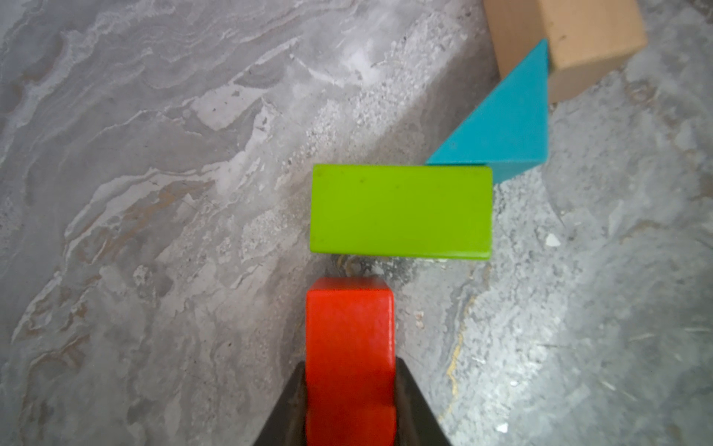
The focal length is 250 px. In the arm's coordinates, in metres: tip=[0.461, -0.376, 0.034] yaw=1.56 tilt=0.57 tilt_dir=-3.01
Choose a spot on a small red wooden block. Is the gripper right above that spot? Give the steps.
Small red wooden block: at (350, 348)
Going straight down, the gripper lands at: (350, 369)
Offset right in the image ~ 0.002 m
Offset up in the image ~ 0.013 m
Image right, in the arm's axes = (cos(yaw), sin(yaw)) = (cos(1.56), sin(1.56)) = (0.011, 1.000)
Image up, in the arm's axes = (-sin(yaw), cos(yaw)) = (-1.000, 0.011)
Move = offset right * image right + offset up * image up = 0.002 * (0.011, 1.000) + 0.013 * (-1.000, 0.011) = (-0.013, 0.002) m
Goal = tip + move = (0.461, -0.376) + (-0.013, 0.002) = (0.448, -0.374) m
Length of the move = sqrt((-0.013)**2 + 0.002**2) = 0.013 m
Lined up (within 0.02 m)? 0.013 < 0.02, so yes
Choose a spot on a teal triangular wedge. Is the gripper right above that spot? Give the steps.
Teal triangular wedge: at (502, 127)
Going straight down, the gripper lands at: (350, 369)
Offset right in the image ~ 0.052 m
Offset up in the image ~ 0.080 m
Image right, in the arm's axes = (cos(yaw), sin(yaw)) = (cos(1.56), sin(1.56)) = (0.011, 1.000)
Image up, in the arm's axes = (-sin(yaw), cos(yaw)) = (-1.000, 0.011)
Move = offset right * image right + offset up * image up = 0.052 * (0.011, 1.000) + 0.080 * (-1.000, 0.011) = (-0.079, 0.053) m
Goal = tip + move = (0.461, -0.376) + (-0.079, 0.053) = (0.382, -0.323) m
Length of the move = sqrt((-0.079)**2 + 0.053**2) = 0.095 m
Lined up (within 0.02 m)? 0.095 >= 0.02, so no
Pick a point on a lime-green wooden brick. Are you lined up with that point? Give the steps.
Lime-green wooden brick: at (401, 210)
Going straight down, the gripper lands at: (350, 369)
Offset right in the image ~ 0.018 m
Offset up in the image ~ 0.053 m
Image right, in the arm's axes = (cos(yaw), sin(yaw)) = (cos(1.56), sin(1.56)) = (0.011, 1.000)
Image up, in the arm's axes = (-sin(yaw), cos(yaw)) = (-1.000, 0.011)
Move = offset right * image right + offset up * image up = 0.018 * (0.011, 1.000) + 0.053 * (-1.000, 0.011) = (-0.053, 0.019) m
Goal = tip + move = (0.461, -0.376) + (-0.053, 0.019) = (0.408, -0.357) m
Length of the move = sqrt((-0.053)**2 + 0.019**2) = 0.056 m
Lined up (within 0.02 m)? 0.056 >= 0.02, so no
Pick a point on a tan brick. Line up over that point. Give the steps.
Tan brick: at (578, 34)
Going straight down, the gripper lands at: (350, 369)
Offset right in the image ~ 0.075 m
Offset up in the image ~ 0.106 m
Image right, in the arm's axes = (cos(yaw), sin(yaw)) = (cos(1.56), sin(1.56)) = (0.011, 1.000)
Image up, in the arm's axes = (-sin(yaw), cos(yaw)) = (-1.000, 0.011)
Move = offset right * image right + offset up * image up = 0.075 * (0.011, 1.000) + 0.106 * (-1.000, 0.011) = (-0.105, 0.076) m
Goal = tip + move = (0.461, -0.376) + (-0.105, 0.076) = (0.356, -0.300) m
Length of the move = sqrt((-0.105)**2 + 0.076**2) = 0.130 m
Lined up to begin with (within 0.02 m)? 0.130 >= 0.02, so no
